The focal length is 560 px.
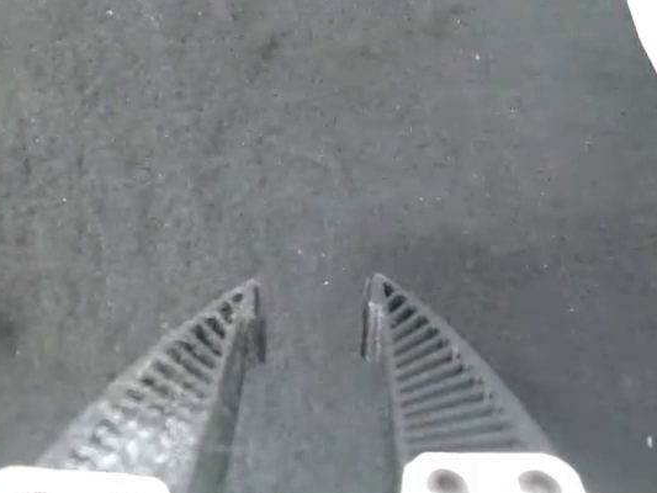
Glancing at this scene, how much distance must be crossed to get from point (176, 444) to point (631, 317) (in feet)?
0.405

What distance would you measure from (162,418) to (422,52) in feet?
0.437

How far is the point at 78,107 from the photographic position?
0.181 metres

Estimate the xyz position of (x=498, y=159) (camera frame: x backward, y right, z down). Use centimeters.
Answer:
(-16.4, 5.0, -2.5)

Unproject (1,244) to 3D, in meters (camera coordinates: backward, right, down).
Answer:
(-0.174, -0.102, -0.001)

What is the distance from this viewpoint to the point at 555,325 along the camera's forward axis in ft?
0.503

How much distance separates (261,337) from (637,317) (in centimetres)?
10.0

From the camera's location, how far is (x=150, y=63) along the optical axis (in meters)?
0.181

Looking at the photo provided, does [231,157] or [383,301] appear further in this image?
[231,157]

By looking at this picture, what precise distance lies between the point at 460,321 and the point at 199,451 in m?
0.091

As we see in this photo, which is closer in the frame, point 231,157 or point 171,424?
point 171,424

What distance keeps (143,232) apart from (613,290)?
0.135m

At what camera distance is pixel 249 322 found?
11.7 cm

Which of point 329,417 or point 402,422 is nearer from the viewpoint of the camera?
point 402,422

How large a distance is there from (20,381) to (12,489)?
0.104 metres

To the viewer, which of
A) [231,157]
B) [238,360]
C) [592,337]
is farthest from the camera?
[231,157]

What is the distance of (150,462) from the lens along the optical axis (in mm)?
82

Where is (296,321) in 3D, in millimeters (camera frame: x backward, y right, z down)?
(-160, -9, 21)

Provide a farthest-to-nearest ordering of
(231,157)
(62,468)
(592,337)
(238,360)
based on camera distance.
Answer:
(231,157) → (592,337) → (238,360) → (62,468)

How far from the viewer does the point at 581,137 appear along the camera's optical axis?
0.163 meters

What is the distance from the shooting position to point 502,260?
15.8 cm

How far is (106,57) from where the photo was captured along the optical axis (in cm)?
18.3

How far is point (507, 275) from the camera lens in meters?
0.157
